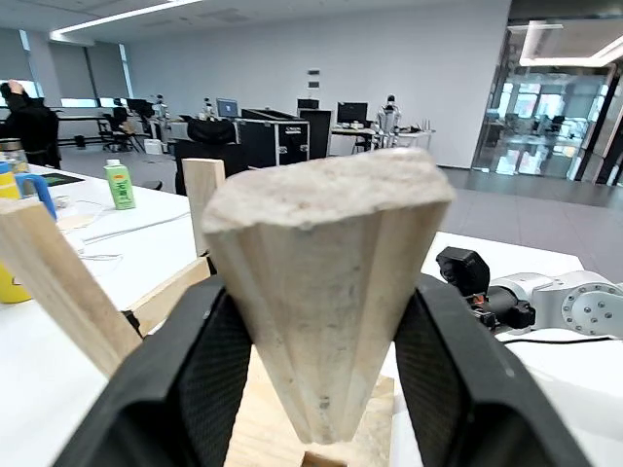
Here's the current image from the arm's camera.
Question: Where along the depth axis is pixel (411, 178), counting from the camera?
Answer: approximately 59 mm

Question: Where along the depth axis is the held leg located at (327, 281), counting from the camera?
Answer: approximately 64 mm

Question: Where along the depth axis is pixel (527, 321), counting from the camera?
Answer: approximately 289 mm

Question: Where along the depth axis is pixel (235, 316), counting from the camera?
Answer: approximately 75 mm

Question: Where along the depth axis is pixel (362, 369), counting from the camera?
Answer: approximately 93 mm

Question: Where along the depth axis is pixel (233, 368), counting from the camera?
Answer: approximately 74 mm

